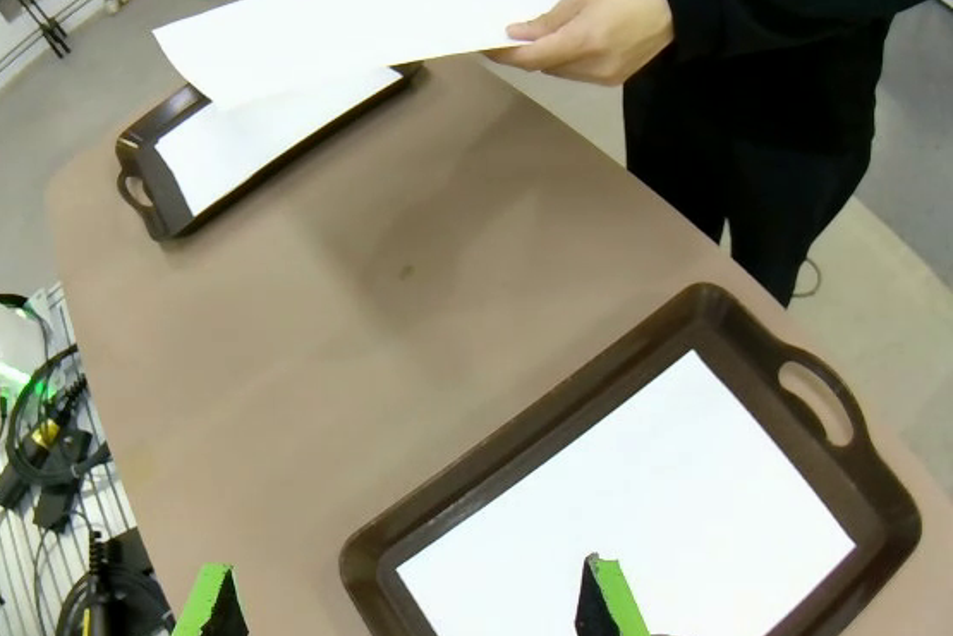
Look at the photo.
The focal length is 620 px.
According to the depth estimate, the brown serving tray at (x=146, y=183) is 77 cm from the camera.
